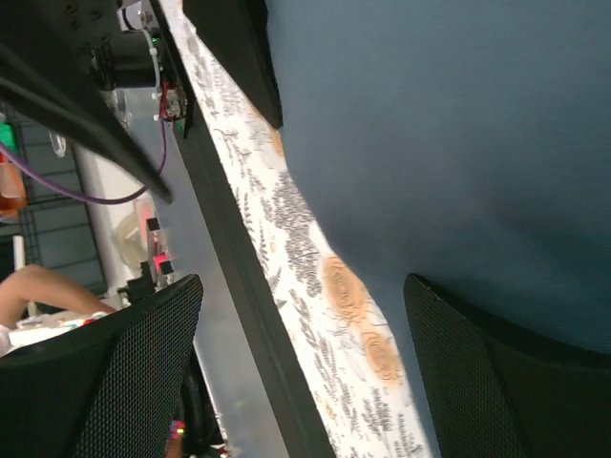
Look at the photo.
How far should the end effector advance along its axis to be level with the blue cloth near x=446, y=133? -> around 0.4 in
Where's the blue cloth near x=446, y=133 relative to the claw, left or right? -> right
